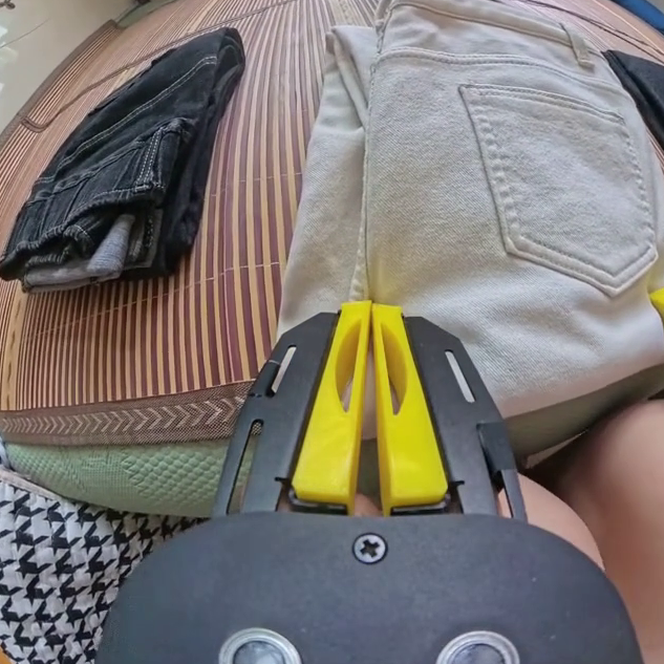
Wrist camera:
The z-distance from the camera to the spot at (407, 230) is 17.2 centimeters.
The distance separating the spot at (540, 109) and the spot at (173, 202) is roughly 32.4 centimeters.
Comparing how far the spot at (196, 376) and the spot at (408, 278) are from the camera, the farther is the spot at (196, 376).
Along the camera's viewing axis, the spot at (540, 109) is 15.3 centimeters out.
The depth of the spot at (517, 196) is 15.5 centimeters.
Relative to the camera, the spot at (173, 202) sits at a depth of 23.6 centimeters.
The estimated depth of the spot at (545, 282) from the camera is 14.8 centimeters.
